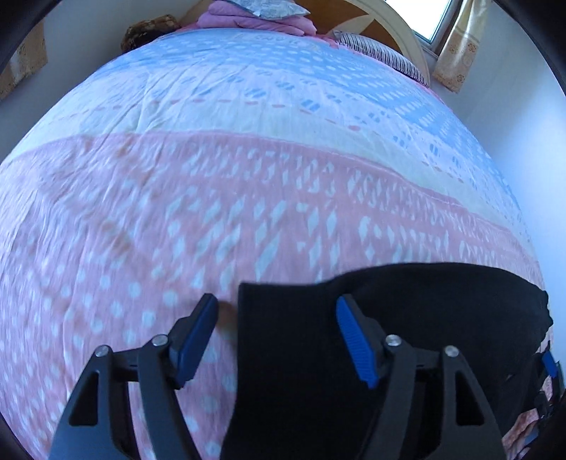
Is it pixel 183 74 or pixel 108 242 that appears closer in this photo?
pixel 108 242

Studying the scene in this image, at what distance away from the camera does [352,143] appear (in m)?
0.21

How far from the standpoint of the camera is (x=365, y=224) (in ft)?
0.55

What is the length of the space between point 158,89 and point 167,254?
0.868 feet

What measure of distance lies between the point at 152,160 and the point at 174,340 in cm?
15.3

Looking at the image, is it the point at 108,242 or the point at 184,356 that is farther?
the point at 108,242

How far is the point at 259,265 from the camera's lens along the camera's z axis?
0.13 metres

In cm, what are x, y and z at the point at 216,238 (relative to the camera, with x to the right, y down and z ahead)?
(-3.9, -0.1, 13.6)

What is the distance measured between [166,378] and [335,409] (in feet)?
0.30

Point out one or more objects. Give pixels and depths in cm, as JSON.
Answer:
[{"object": "pants", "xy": [407, 318], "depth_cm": 12.8}]

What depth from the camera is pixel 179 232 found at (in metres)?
0.13

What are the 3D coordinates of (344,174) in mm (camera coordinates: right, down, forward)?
(63, -62, 189)

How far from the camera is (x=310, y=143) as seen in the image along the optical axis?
0.20 m

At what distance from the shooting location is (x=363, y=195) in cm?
18.2

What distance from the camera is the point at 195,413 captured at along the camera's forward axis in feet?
0.27

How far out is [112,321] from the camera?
9.4 centimetres

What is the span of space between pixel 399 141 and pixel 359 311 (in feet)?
0.93

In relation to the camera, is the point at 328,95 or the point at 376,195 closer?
the point at 376,195
